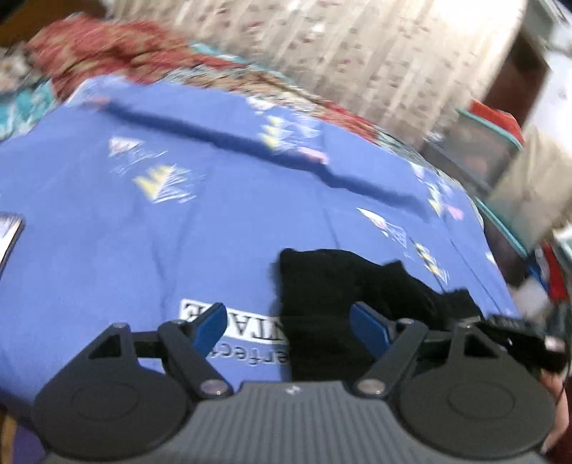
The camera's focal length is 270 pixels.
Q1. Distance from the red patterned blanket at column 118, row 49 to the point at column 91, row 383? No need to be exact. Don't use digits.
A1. Nine hundred twenty-eight millimetres.

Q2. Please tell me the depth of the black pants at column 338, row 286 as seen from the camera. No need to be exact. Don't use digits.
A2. Three hundred sixteen millimetres.

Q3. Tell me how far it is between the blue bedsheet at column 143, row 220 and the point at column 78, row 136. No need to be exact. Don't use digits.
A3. Three hundred seventeen millimetres.

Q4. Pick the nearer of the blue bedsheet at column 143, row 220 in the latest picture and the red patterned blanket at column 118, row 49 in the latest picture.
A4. The blue bedsheet.

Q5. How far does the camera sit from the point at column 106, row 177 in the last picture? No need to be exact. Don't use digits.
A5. Three hundred twenty-eight millimetres.

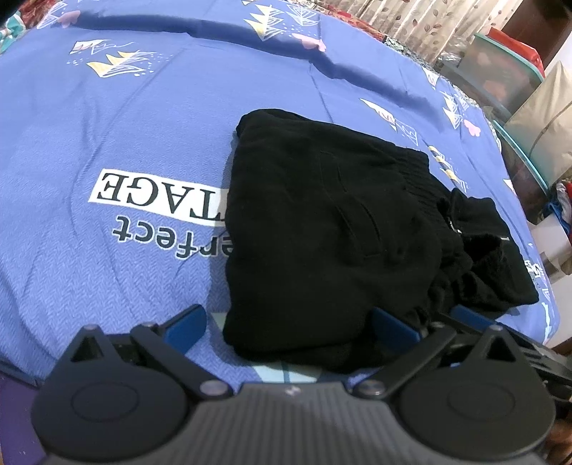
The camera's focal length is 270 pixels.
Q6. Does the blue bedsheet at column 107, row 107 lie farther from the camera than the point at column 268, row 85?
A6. No.

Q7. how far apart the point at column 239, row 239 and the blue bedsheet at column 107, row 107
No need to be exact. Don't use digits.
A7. Two hundred three millimetres.

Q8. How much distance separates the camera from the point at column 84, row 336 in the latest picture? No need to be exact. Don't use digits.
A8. Seventy-two millimetres.

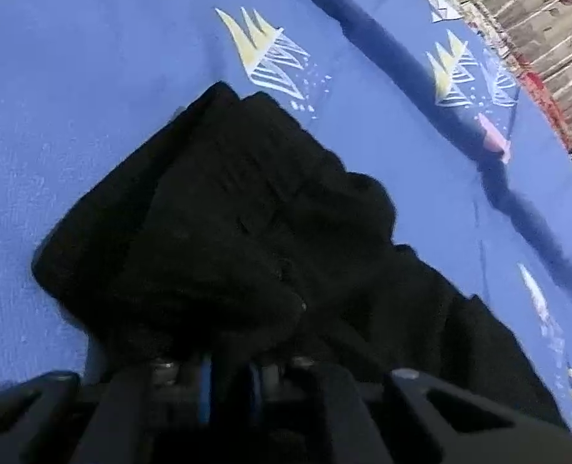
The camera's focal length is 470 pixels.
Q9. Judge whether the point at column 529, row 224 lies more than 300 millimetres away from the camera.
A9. Yes.

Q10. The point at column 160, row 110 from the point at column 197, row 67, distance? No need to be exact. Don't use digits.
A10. Fifty-five millimetres.

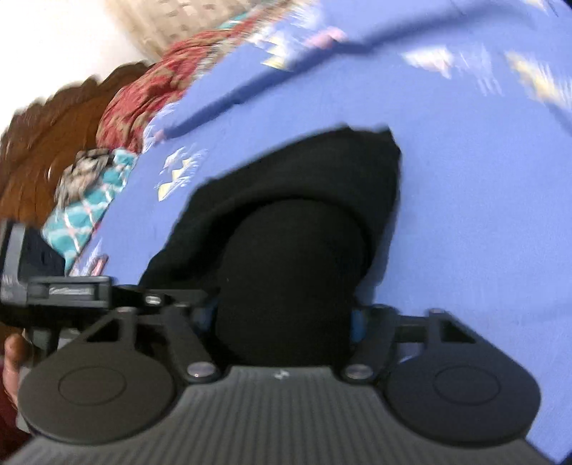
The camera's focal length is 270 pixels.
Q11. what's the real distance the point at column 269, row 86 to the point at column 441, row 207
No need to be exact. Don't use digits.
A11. Four hundred forty-three millimetres.

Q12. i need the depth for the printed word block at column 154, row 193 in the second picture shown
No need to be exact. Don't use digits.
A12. One hundred sixty-six millimetres.

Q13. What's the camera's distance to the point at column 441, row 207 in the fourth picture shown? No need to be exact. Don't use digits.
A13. One hundred seventy-nine millimetres.

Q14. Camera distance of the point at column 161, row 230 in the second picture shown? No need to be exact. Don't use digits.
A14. One hundred fifty-five millimetres.

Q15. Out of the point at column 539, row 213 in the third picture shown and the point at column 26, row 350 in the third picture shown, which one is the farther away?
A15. The point at column 539, row 213 in the third picture shown.

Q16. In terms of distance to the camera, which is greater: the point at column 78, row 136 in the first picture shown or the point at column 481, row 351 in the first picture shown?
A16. The point at column 78, row 136 in the first picture shown.

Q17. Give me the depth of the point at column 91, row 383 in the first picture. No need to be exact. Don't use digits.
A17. Fifty millimetres.

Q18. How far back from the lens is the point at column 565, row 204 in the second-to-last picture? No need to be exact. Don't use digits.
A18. Six hundred fifty-seven millimetres.

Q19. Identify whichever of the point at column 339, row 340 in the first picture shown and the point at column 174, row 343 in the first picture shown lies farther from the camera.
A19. The point at column 339, row 340 in the first picture shown.

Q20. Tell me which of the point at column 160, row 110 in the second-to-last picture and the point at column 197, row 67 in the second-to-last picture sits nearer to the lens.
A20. The point at column 160, row 110 in the second-to-last picture.

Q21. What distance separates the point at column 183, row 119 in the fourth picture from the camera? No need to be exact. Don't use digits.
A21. Six hundred twenty-four millimetres.

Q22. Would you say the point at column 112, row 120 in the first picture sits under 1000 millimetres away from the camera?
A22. Yes.

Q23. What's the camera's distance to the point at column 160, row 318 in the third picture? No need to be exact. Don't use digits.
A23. One hundred thirty-seven millimetres.

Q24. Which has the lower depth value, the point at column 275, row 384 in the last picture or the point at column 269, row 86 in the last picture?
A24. The point at column 275, row 384 in the last picture.

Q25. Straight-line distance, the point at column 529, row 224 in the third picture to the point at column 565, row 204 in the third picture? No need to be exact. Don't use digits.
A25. One hundred fourteen millimetres.

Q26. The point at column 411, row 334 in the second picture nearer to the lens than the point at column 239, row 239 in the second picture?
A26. Yes.

